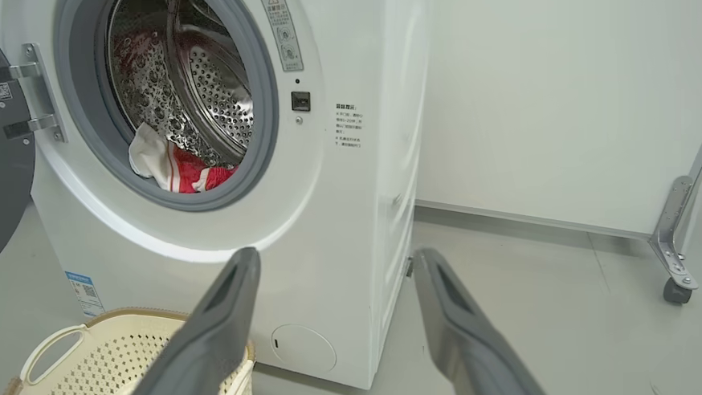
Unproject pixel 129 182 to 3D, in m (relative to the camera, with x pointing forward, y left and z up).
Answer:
(0.575, 0.329, 0.024)

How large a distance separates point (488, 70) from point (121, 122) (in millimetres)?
751

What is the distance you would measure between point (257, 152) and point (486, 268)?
72.0 cm

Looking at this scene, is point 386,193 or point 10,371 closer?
point 386,193

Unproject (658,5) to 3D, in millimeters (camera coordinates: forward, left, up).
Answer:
(807, -566, 352)

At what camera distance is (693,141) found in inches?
35.10

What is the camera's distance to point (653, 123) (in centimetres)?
89.7

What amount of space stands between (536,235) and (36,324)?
4.130 feet

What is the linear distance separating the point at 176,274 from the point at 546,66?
2.779 ft

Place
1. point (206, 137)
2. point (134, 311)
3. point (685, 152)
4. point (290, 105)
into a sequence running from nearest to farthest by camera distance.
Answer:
point (290, 105) < point (134, 311) < point (206, 137) < point (685, 152)

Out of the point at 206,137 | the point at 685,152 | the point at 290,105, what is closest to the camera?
the point at 290,105

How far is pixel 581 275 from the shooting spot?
982mm

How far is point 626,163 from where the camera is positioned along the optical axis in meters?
0.948

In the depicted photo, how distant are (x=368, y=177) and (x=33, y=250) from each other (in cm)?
107.2

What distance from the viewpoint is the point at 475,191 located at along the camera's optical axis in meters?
1.074

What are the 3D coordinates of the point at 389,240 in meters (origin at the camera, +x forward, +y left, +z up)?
(0.590, -0.057, -0.062)

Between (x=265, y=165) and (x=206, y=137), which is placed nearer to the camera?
(x=265, y=165)

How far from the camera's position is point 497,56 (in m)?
0.924

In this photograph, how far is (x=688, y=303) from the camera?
2.913 ft

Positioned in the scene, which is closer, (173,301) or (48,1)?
(48,1)

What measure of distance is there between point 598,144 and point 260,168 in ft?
2.644

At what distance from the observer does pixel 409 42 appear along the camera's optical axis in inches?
20.23

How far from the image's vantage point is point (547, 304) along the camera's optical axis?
876mm
